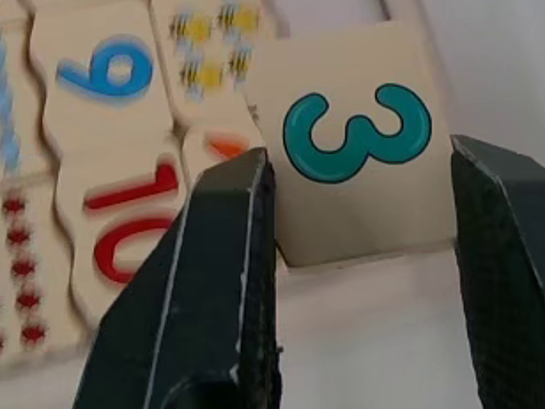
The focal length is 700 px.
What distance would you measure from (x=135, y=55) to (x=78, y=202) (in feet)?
0.12

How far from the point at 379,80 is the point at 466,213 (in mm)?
24

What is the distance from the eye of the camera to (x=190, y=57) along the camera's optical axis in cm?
15.8

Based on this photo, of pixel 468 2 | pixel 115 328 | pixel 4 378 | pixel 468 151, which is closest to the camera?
pixel 115 328

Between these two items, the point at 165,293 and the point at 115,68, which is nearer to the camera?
the point at 165,293

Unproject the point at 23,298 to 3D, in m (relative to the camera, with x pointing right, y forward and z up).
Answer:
(-0.052, 0.149, -0.019)

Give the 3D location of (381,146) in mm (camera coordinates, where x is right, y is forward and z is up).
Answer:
(15, 98, 8)

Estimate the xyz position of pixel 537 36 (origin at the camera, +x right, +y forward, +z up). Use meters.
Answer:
(0.066, 0.168, 0.042)

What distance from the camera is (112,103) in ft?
0.51

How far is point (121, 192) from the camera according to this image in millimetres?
153

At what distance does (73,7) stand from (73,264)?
59 millimetres

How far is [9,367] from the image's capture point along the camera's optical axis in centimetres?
14.7

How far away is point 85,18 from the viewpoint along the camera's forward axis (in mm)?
158

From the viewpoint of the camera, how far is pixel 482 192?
8.4 cm

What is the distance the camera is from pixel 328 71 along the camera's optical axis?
102 millimetres

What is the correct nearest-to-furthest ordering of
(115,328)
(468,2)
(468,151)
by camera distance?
(115,328) < (468,151) < (468,2)

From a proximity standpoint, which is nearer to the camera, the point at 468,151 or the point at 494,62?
the point at 468,151

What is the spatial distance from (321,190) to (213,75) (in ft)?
0.23

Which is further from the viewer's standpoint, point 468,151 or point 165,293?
point 468,151

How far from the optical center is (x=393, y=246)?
94 millimetres

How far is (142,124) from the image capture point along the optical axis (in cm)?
15.5

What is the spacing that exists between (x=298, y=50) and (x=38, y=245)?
7.8 centimetres
